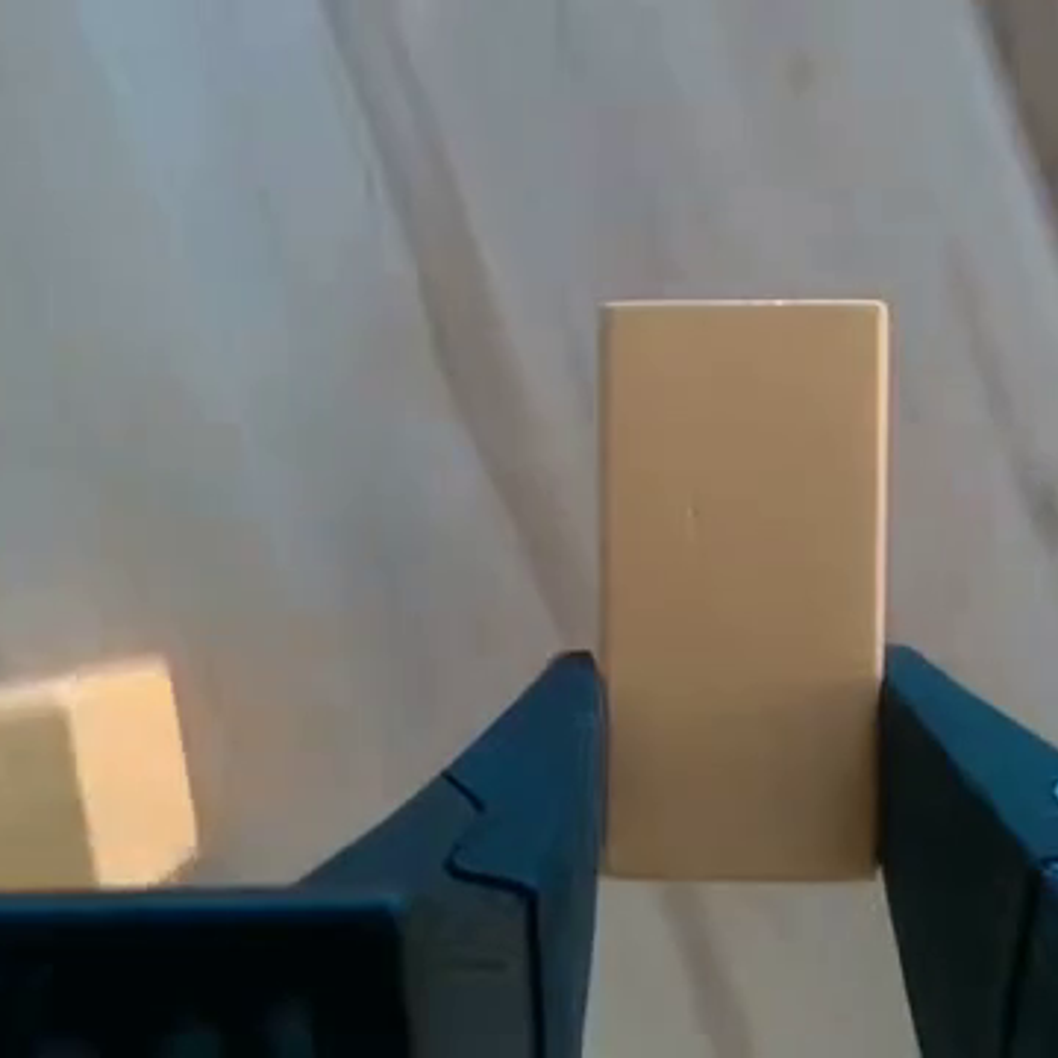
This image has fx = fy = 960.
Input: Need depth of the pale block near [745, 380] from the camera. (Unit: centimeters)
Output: 9.7
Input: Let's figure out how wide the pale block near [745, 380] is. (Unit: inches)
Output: 1.1
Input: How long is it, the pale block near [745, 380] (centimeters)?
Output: 5.8
